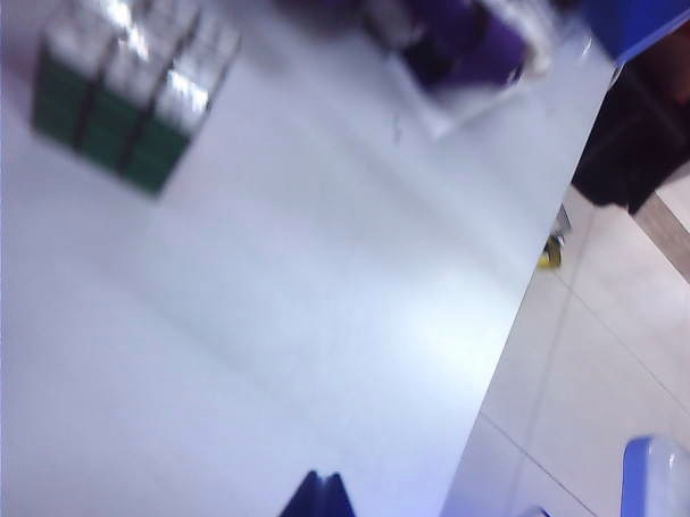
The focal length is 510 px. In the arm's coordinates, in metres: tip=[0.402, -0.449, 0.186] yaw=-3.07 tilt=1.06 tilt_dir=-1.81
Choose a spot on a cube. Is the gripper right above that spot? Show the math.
Cube: pixel (124, 97)
Spot straight below the gripper: (170, 509)
Offset right in the image ≈ -0.056 m
Offset up in the image ≈ 0.131 m
Image right, in the arm's axes = (cos(yaw), sin(yaw)) = (cos(-3.07), sin(-3.07)) = (-0.997, -0.072)
Image up, in the arm's axes = (-sin(yaw), cos(yaw)) = (0.072, -0.997)
Move = offset right * image right + offset up * image up = -0.056 * (-0.997, -0.072) + 0.131 * (0.072, -0.997) = (0.065, -0.127) m
Goal = tip + move = (0.402, -0.449) + (0.065, -0.127) = (0.467, -0.576) m
Distance to move = sqrt(0.065^2 + (-0.127)^2) = 0.143 m
Lined up (within 0.02 m)? 0.143 >= 0.02, so no
